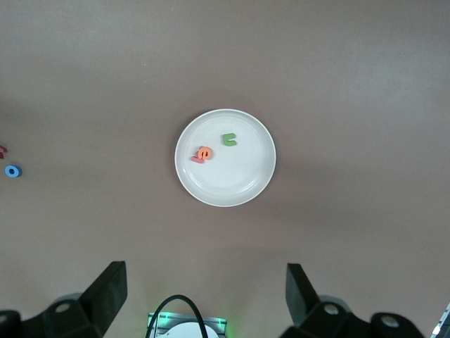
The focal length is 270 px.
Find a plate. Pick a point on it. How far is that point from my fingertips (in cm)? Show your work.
Where the fingertips would meet: pixel (208, 269), depth ≈ 16.4 cm
Plate: pixel (242, 183), depth ≈ 57.1 cm
Forward = object depth - fingertip depth = 57.1 - 16.4 = 40.7 cm
Right of the fingertips ≈ 4.5 cm
Down from the fingertips ≈ -3.2 cm
Distance = √(forward² + right² + down²) = √(40.7² + 4.5² + (-3.2)²) = 41.1 cm
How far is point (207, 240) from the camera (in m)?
0.613
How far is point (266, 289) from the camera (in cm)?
66.4
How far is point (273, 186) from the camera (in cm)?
58.1
